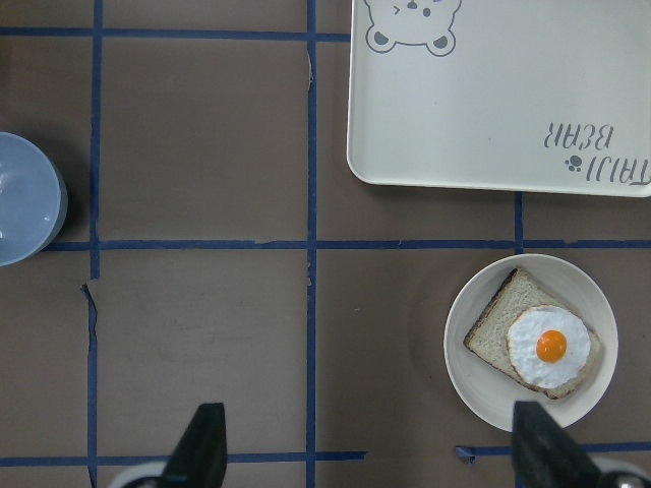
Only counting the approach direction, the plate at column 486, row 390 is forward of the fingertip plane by 14.1 in.
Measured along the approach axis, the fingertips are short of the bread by 14.3 in.
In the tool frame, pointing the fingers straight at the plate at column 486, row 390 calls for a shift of 6.4 in to the right and 5.8 in down.
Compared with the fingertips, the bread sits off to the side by 7.7 in to the right.
